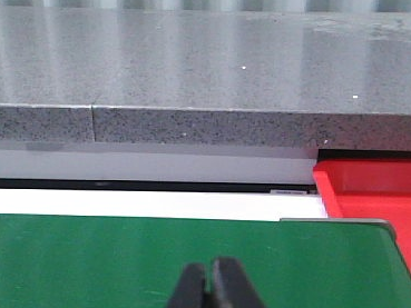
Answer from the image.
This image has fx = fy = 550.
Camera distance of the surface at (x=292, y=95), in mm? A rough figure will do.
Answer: Around 566 millimetres.
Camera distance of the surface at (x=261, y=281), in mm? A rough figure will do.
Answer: Around 318 millimetres.
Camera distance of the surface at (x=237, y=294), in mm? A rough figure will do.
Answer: Around 96 millimetres.
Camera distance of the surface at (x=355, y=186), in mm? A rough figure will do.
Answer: Around 558 millimetres.
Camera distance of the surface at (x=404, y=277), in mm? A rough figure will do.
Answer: Around 325 millimetres.
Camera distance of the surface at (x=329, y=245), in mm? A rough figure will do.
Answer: Around 353 millimetres.
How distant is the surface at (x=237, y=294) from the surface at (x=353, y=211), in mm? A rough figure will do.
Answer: The distance is about 456 millimetres.
